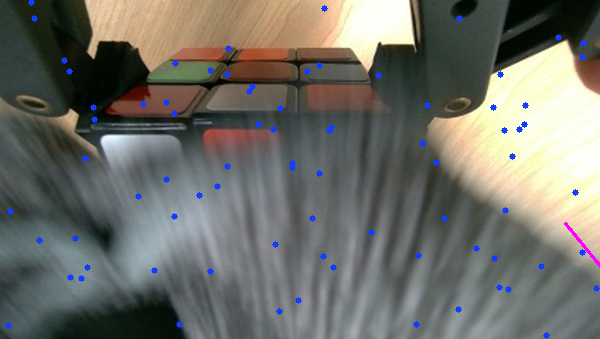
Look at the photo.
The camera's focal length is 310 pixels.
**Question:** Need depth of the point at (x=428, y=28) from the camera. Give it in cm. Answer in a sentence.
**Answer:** The point at (x=428, y=28) appears at a camera distance of 5.2 centimeters.

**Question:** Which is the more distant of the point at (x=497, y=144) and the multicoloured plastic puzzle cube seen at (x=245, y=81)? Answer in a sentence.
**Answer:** Of the point at (x=497, y=144) and the multicoloured plastic puzzle cube seen at (x=245, y=81), the more remote from the camera is the point at (x=497, y=144).

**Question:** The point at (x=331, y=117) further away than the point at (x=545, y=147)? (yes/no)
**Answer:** No

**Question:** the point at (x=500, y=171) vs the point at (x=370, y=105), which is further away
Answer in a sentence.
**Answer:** Seen from the camera, of the point at (x=500, y=171) and the point at (x=370, y=105) the further one is the point at (x=500, y=171).

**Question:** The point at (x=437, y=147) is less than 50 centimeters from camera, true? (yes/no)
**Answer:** Yes

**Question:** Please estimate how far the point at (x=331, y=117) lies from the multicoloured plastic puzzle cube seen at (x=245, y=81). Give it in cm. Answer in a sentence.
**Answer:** The point at (x=331, y=117) and the multicoloured plastic puzzle cube seen at (x=245, y=81) are 2.9 centimeters apart.

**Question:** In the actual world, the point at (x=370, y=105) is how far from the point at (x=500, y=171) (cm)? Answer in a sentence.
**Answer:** In the real scene, the point at (x=370, y=105) and the point at (x=500, y=171) are separated by 21.2 centimeters, point to point.

